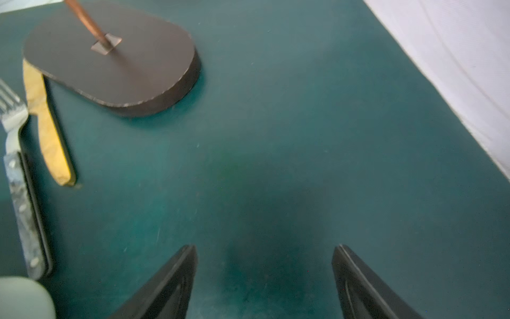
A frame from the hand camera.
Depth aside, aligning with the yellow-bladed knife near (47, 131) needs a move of 22.1 centimeters left and 2.8 centimeters up.
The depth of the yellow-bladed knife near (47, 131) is 18.1 centimeters.
